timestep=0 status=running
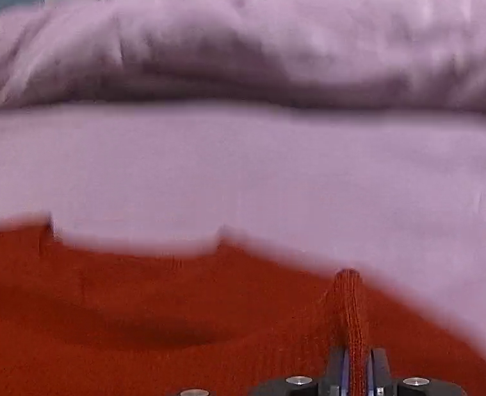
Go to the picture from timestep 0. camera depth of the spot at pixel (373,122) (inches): 23.7
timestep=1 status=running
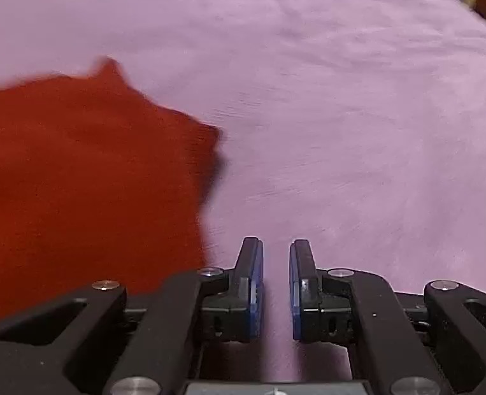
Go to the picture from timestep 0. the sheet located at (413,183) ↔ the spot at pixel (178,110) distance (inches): 15.3
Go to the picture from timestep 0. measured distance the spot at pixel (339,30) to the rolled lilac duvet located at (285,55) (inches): 3.7
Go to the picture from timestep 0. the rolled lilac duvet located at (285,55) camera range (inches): 25.1
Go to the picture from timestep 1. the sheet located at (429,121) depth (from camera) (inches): 9.8
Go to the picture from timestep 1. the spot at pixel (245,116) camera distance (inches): 10.0
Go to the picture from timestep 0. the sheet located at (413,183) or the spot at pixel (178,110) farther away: spot at pixel (178,110)
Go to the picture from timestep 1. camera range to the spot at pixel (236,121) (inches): 9.9
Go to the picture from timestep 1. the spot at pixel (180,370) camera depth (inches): 2.6
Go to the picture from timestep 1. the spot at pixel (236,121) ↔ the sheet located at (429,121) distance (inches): 4.3
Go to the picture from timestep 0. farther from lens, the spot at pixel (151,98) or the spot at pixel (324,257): spot at pixel (151,98)
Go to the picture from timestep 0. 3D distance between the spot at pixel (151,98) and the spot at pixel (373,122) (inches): 14.5
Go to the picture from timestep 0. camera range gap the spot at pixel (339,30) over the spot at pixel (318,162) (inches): 6.8
